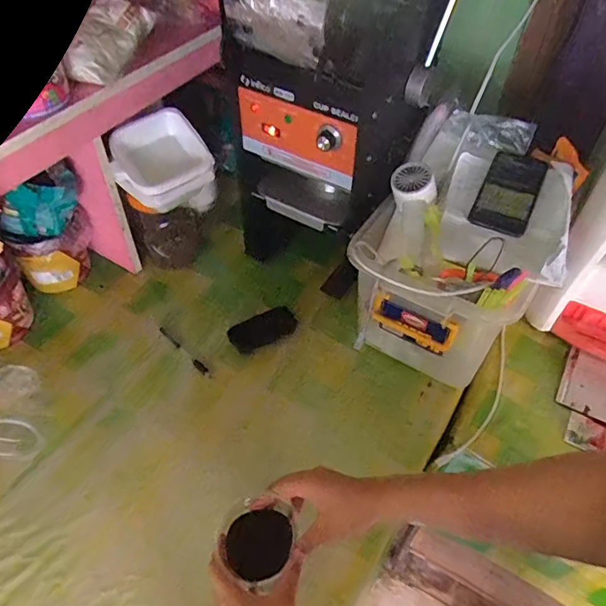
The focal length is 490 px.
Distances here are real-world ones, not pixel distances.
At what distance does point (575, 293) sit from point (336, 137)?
1.570 feet

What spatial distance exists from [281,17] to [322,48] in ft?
0.173

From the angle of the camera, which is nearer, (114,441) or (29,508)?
(29,508)

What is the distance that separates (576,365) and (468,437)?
9.45 inches

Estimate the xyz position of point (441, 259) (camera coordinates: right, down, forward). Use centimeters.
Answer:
(17.7, -5.5, 63.1)

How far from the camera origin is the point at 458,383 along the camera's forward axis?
737 millimetres

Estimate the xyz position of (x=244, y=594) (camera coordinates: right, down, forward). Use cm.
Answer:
(-5.6, 27.6, 46.8)

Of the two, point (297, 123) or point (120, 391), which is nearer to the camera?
point (297, 123)

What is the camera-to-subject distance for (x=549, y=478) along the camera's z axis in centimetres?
37.9

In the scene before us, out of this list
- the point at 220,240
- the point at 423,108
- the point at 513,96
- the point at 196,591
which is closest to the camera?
the point at 196,591

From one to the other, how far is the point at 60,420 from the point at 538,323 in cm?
80.5

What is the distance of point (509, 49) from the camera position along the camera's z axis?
3.130 ft

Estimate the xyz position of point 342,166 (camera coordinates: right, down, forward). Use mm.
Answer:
(54, -188, 682)

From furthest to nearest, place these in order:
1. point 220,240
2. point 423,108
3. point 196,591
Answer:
1. point 220,240
2. point 423,108
3. point 196,591

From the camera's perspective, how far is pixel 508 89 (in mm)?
1092

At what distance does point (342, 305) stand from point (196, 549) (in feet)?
1.409

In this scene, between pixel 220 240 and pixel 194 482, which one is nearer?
pixel 194 482

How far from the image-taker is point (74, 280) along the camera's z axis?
878mm

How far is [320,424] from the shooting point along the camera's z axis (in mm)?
728

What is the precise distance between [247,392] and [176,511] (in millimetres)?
191

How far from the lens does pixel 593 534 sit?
368mm

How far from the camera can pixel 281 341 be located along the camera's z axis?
811mm

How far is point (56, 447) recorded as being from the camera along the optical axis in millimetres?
713
